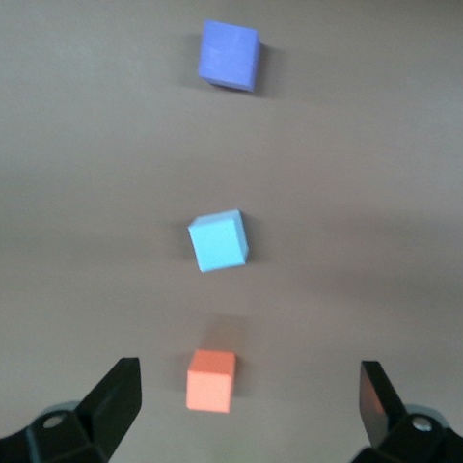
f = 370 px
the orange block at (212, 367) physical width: 6.5 centimeters.
